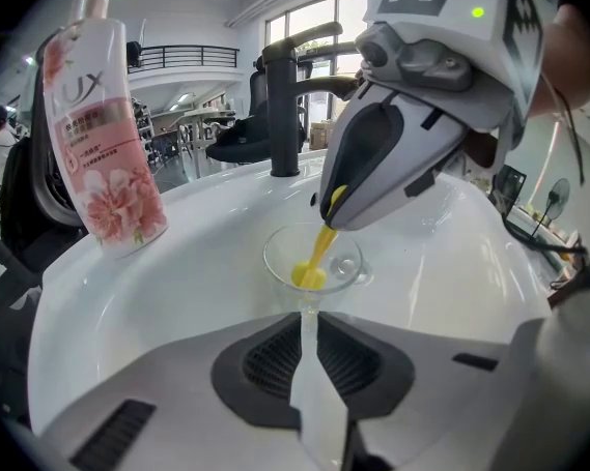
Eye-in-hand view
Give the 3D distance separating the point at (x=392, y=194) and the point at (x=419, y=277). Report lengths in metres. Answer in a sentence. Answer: Going straight from the point at (x=392, y=194) to the point at (x=419, y=277) covers 0.214 metres.
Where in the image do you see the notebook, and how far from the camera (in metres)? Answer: I can't spot any notebook.
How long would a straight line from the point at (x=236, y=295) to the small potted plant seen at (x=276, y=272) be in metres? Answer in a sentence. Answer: I don't see a small potted plant.
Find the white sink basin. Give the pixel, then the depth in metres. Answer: (x=180, y=280), 0.096 metres
